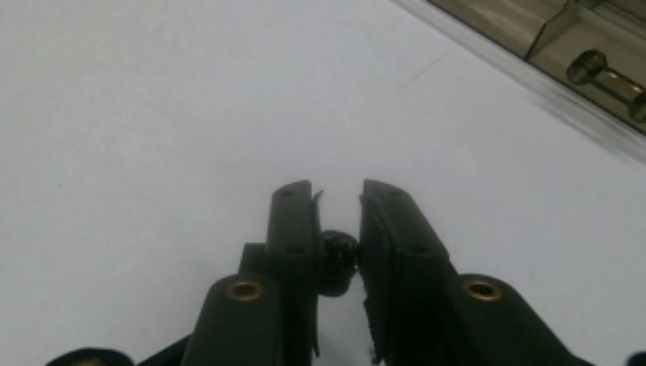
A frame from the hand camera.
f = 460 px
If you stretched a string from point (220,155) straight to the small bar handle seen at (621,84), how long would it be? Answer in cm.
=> 14.9 centimetres
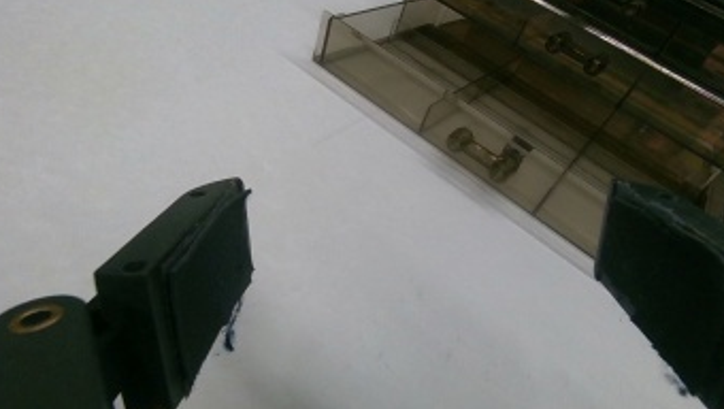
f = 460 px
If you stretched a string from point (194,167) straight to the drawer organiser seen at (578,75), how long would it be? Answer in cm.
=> 21.4 centimetres
